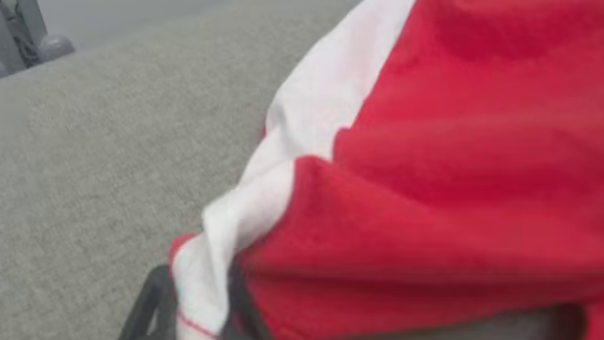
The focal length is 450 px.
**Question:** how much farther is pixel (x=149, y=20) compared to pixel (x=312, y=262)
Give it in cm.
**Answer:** 42.4 centimeters.

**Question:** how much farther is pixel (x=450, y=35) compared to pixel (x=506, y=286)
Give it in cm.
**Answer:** 7.5 centimeters.

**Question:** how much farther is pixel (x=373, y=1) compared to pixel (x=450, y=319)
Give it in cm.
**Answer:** 8.9 centimeters.

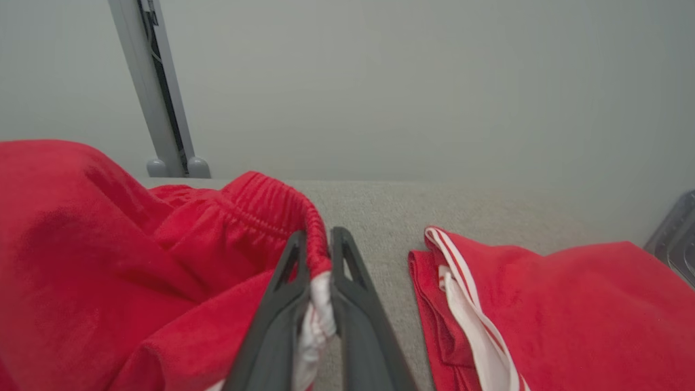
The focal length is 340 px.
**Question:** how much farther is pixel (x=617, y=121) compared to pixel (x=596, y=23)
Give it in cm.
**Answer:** 8.4 centimeters.

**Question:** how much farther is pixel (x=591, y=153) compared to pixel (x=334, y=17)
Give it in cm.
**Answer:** 12.7 centimeters.

